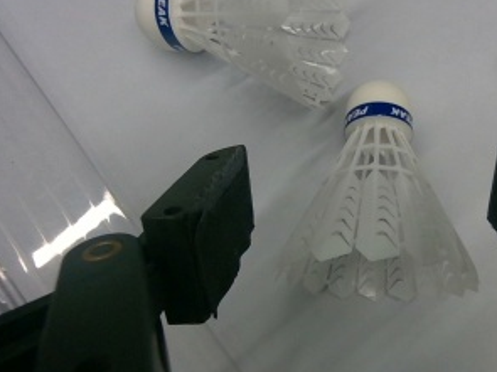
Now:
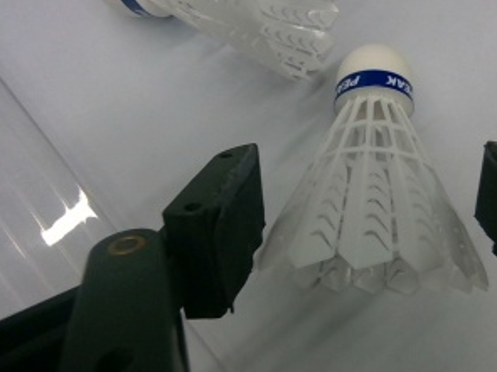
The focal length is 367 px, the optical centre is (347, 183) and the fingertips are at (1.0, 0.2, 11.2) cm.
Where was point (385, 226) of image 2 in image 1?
[394, 228]
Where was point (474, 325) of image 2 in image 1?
[472, 331]
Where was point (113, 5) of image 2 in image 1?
[153, 41]
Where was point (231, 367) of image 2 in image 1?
[245, 368]
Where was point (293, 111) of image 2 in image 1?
[307, 136]
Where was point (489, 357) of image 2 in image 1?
[488, 362]
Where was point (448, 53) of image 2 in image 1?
[442, 90]
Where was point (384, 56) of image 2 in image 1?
[389, 90]
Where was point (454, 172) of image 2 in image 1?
[448, 191]
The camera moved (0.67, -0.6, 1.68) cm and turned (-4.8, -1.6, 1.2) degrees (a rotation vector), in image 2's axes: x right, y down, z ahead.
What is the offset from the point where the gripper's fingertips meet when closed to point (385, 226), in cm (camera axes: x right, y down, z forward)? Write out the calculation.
Same point in image 1: (394, 228)
Lens distortion: small
Without the rotation = (394, 228) rotated by (4.8, 1.6, -1.2) degrees = (405, 196)
Disparity in y = 196 − 226 = -30 px
Pixels from centre = 196 − 183 = 13 px
Depth = (focal length × move down − pixels from centre × move ahead) / disparity = (367 × (-0.6) − 13 × 1.68) / (-30) = (-220.2 − 21.84) / (-30) = -242.04 / (-30) = 8.1 cm
Right of the camera = (x − centre x) × depth / focal length = (385 − 347) × 8.1 / 367 = 0.8 cm
Down from the camera = (y − centre y) × depth / focal length = (226 − 183) × 8.1 / 367 = 0.9 cm
Offset = (right, down, depth) − fingertips = (0.8, 0.9, 8.1) − (1.0, 0.2, 11.2) = (-0.2, 0.7, -3.1) cm
Between the fingers? maybe
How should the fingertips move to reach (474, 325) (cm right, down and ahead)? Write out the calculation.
Same point in image 1: (472, 331)
Lens distortion: small
Without the rotation = (472, 331) rotated by (4.8, 1.6, -1.2) degrees = (482, 295)
Disparity in y = 295 − 325 = -30 px
Pixels from centre = 295 − 183 = 112 px
Depth = (focal length × move down − pixels from centre × move ahead) / disparity = (367 × (-0.6) − 112 × 1.68) / (-30) = (-220.2 − 188.16) / (-30) = -408.36 / (-30) = 13.6 cm
Right of the camera = (x − centre x) × depth / focal length = (474 − 347) × 13.6 / 367 = 4.7 cm
Down from the camera = (y − centre y) × depth / focal length = (325 − 183) × 13.6 / 367 = 5.3 cm
Offset = (right, down, depth) − fingertips = (4.7, 5.3, 13.6) − (1.0, 0.2, 11.2) = (3.7, 5.1, 2.4) cm
Between the fingers? no
